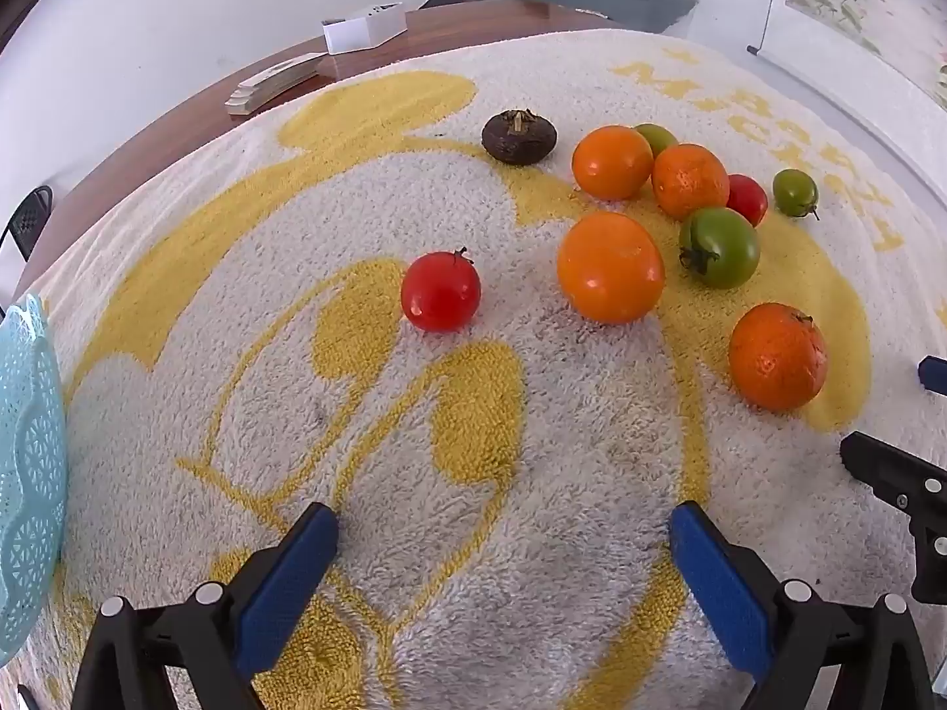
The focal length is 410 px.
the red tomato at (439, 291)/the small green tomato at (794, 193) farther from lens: small green tomato
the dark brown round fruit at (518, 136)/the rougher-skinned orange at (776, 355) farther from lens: dark brown round fruit
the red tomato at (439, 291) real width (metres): 0.026
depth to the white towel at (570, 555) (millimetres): 105
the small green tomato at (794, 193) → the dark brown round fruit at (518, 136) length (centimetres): 15.8
